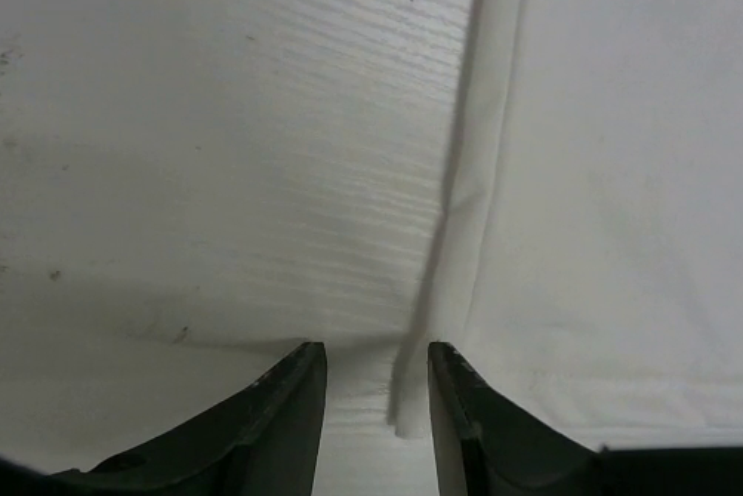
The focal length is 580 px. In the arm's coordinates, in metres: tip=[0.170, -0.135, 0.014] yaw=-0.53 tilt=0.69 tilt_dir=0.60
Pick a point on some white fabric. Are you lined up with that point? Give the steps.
White fabric: at (657, 271)
Where the gripper would land if it went straight down: (363, 343)
Error right in the picture: about 0.097 m
Error up in the picture: about 0.013 m
Picture right, in the arm's axes = (cos(yaw), sin(yaw)) = (cos(-0.53), sin(-0.53)) = (0.863, -0.506)
Picture up, in the arm's axes = (-sin(yaw), cos(yaw)) = (0.506, 0.863)
Move = error right * picture right + error up * picture up = 0.097 * (0.863, -0.506) + 0.013 * (0.506, 0.863) = (0.090, -0.038) m
New position = tip + move = (0.170, -0.135) + (0.090, -0.038) = (0.260, -0.173) m
Distance to move = sqrt(0.090^2 + (-0.038)^2) = 0.098 m
Lined up (within 0.02 m)? 0.098 >= 0.02, so no
